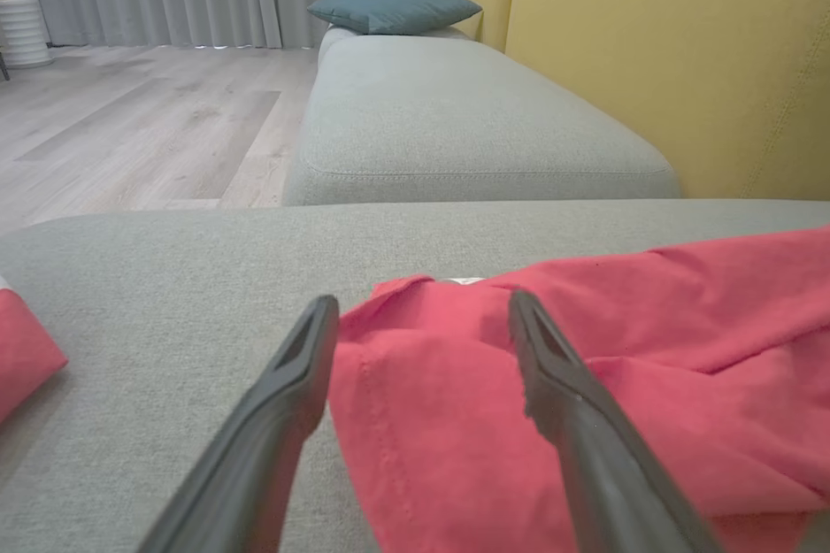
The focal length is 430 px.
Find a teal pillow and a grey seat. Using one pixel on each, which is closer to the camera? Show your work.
Teal pillow: at (395, 8), depth ≈ 145.3 cm
Grey seat: at (167, 293), depth ≈ 26.1 cm
Depths: 26.1 < 145.3
Closer to the camera: grey seat
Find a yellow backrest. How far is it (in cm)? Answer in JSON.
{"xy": [777, 48], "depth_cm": 50.6}
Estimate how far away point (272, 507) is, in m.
0.07
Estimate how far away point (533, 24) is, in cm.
121.8
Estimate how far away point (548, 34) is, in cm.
112.6
